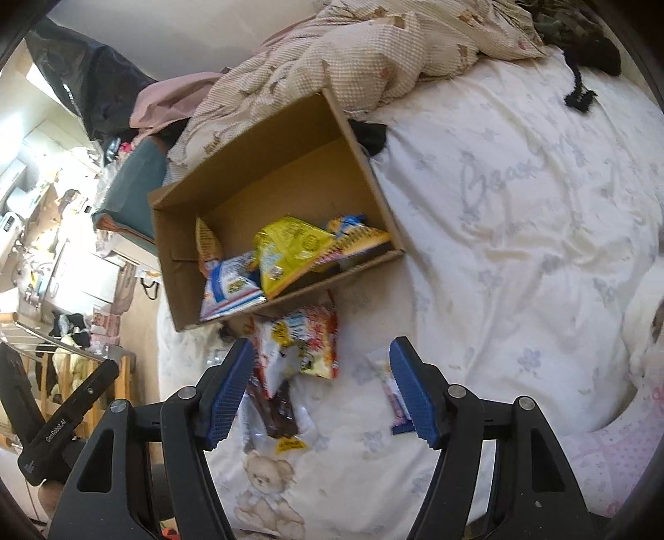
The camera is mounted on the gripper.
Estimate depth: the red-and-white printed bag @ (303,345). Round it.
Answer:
I'd estimate 25cm.
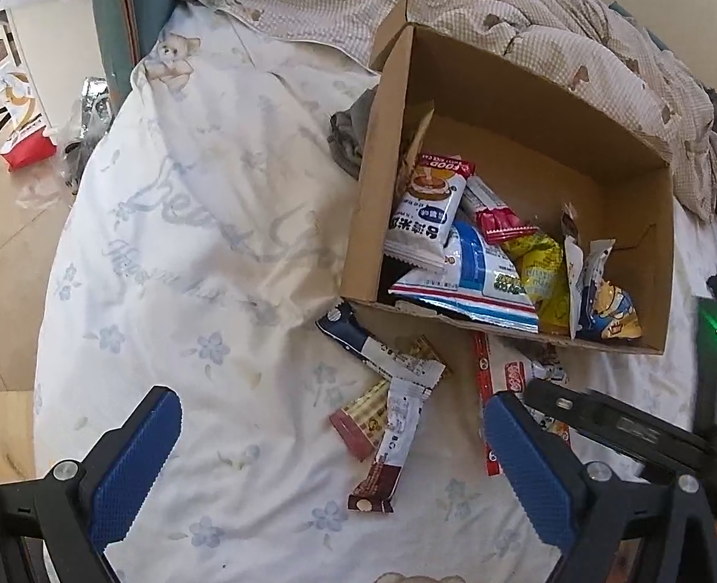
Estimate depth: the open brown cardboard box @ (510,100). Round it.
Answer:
I'd estimate 25cm.
